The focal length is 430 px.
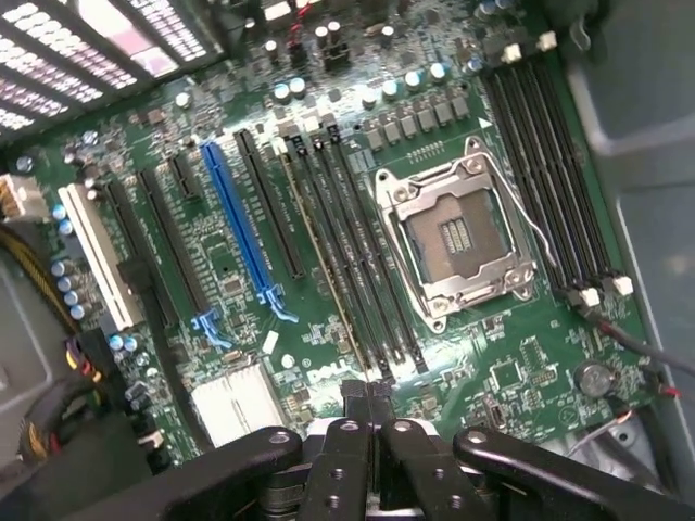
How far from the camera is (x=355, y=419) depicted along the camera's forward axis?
0.384 feet

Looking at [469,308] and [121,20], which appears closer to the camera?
[121,20]

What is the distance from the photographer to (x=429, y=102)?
247 millimetres

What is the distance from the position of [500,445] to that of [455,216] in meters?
0.17

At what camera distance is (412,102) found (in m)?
0.25

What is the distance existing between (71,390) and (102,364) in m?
0.04

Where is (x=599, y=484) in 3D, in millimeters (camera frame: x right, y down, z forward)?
(50, 43, 83)

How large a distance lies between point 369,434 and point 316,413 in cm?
16.3

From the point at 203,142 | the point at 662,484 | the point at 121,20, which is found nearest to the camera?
the point at 121,20

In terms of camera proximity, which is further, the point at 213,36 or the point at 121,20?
the point at 213,36

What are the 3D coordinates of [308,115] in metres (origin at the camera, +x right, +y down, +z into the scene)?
(-0.021, -0.086, 0.244)

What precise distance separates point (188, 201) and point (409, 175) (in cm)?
13.1

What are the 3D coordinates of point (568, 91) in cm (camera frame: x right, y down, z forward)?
(13.0, -10.2, 24.8)

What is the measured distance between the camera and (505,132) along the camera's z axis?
0.25 m

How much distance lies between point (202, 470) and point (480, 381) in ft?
0.69

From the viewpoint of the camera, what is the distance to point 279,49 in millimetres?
243

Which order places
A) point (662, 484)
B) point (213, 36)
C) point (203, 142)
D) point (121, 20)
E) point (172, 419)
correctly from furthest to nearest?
point (662, 484)
point (172, 419)
point (203, 142)
point (213, 36)
point (121, 20)

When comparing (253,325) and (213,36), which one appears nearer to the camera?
(213,36)

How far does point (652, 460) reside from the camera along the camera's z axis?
0.29 meters

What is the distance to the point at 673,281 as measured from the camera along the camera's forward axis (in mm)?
227

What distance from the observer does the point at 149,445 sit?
255 mm

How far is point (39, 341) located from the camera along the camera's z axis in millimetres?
233

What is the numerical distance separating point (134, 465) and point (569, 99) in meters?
0.32
